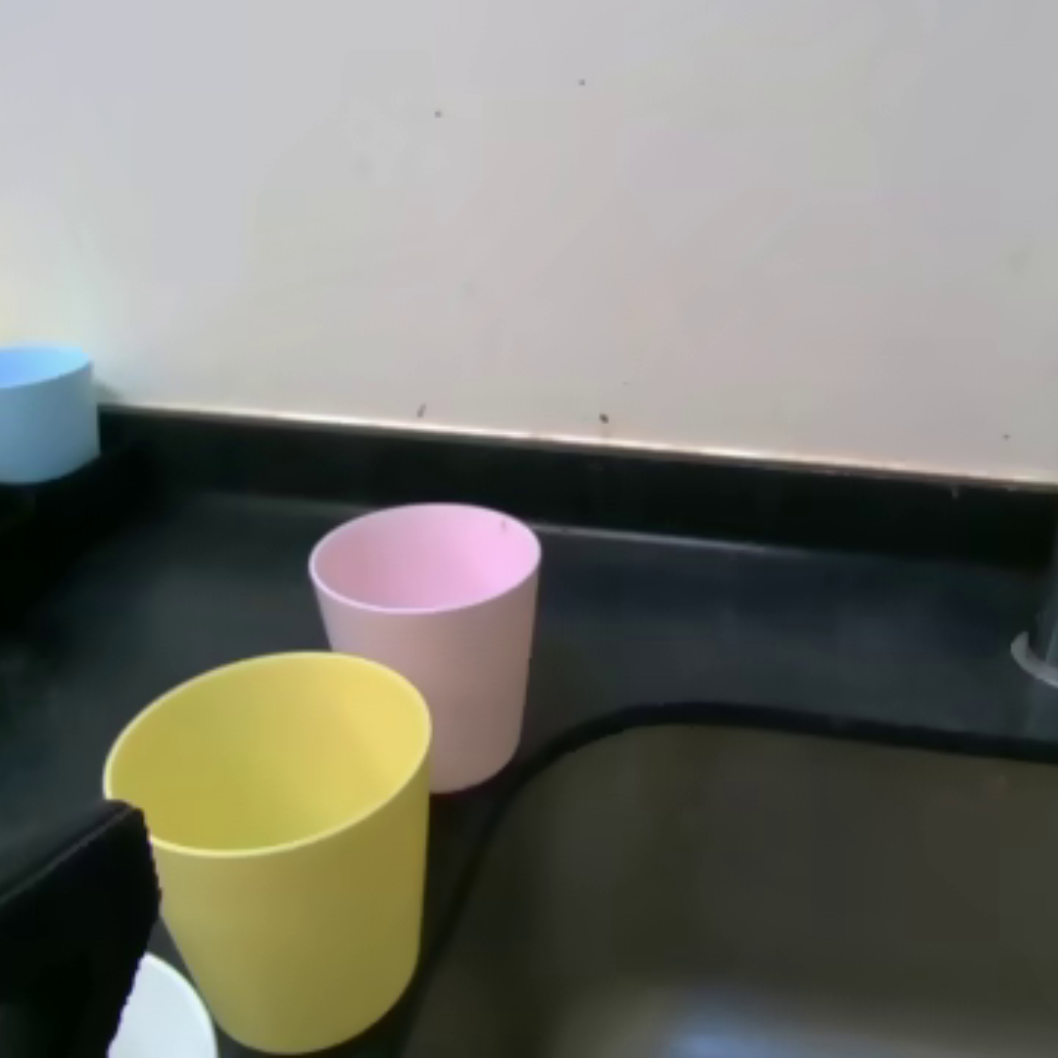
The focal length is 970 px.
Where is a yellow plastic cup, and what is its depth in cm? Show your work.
Pixel: (265, 765)
Endpoints: (226, 667), (387, 1006)
Span in the image = √((387 - 226)² + (1006 - 667)²) = 375 px
True span ≈ 9.9 cm
Distance from the camera = focal length × true span / span in the image = 970 × 9.9 / 375 = 25.6 cm
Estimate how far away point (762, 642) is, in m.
0.421
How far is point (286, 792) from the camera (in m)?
0.274
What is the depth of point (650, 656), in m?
0.411
